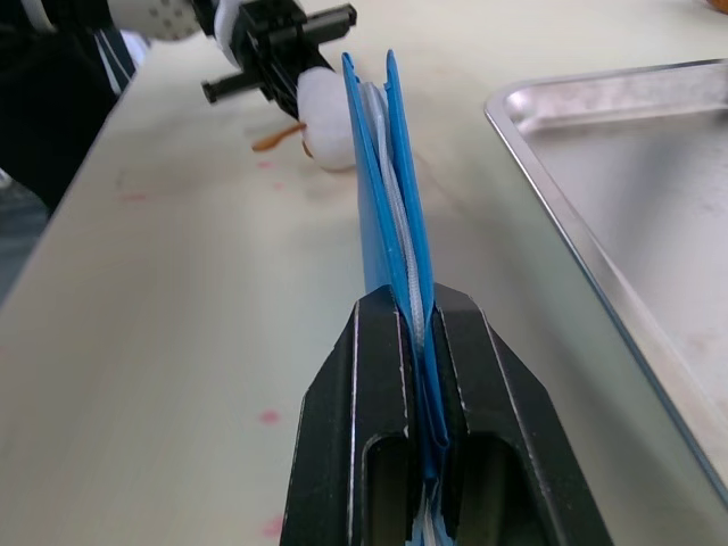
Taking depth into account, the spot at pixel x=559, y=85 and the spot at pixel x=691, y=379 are 8.5 in apart.
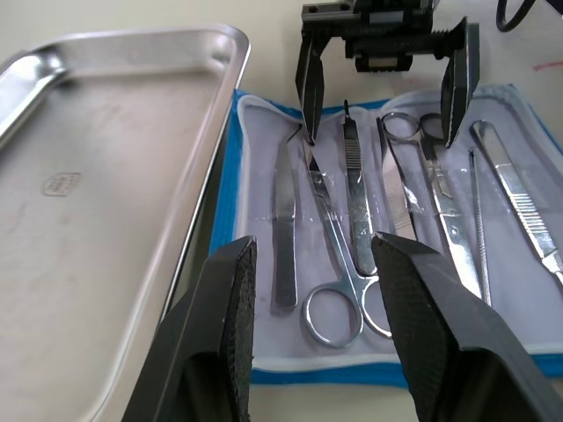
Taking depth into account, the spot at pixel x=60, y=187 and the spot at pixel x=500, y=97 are 11.3 in apart.
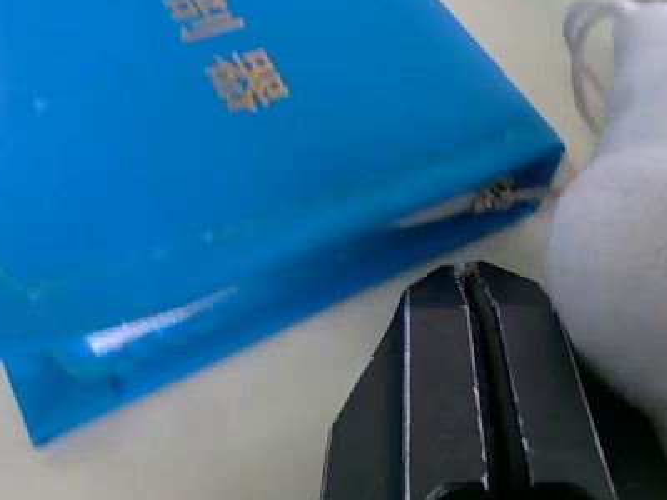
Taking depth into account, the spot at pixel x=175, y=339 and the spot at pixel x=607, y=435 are 2.3 in apart.
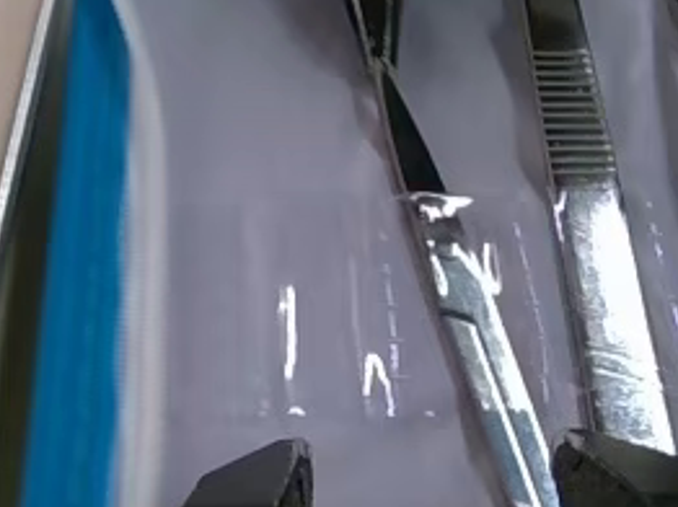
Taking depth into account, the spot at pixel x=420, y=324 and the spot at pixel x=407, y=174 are 0.9 in apart.
